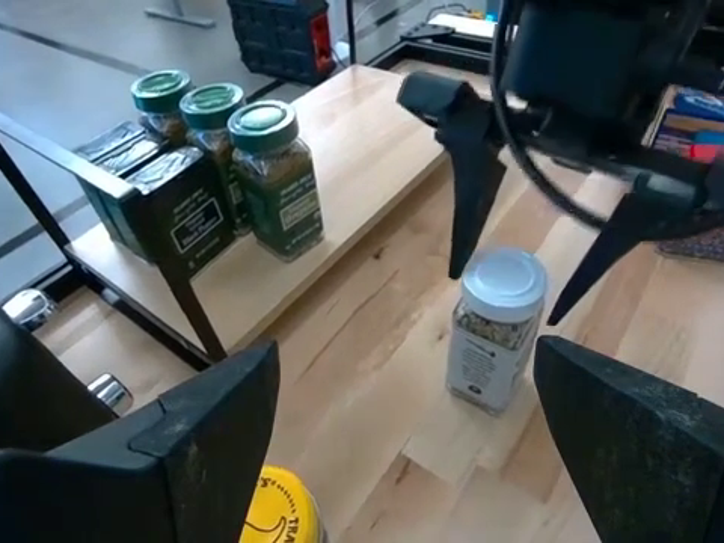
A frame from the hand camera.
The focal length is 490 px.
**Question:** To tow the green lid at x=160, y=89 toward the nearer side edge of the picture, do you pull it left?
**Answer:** Yes

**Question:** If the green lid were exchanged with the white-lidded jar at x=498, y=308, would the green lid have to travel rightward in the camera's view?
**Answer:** Yes

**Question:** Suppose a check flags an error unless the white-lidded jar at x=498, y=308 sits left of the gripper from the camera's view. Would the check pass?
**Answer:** No

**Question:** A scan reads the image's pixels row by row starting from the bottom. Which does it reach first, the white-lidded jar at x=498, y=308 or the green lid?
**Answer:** The white-lidded jar

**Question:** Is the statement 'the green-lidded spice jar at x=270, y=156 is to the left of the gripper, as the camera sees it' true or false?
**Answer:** True

